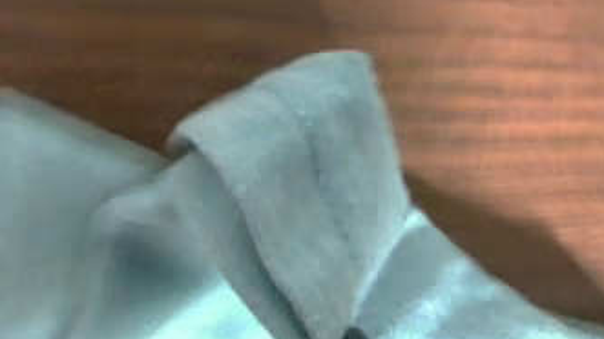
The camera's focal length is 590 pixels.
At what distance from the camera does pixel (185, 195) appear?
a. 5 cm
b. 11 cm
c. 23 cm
b
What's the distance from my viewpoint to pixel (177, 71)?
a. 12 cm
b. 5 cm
a
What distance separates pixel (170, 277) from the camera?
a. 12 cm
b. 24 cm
a
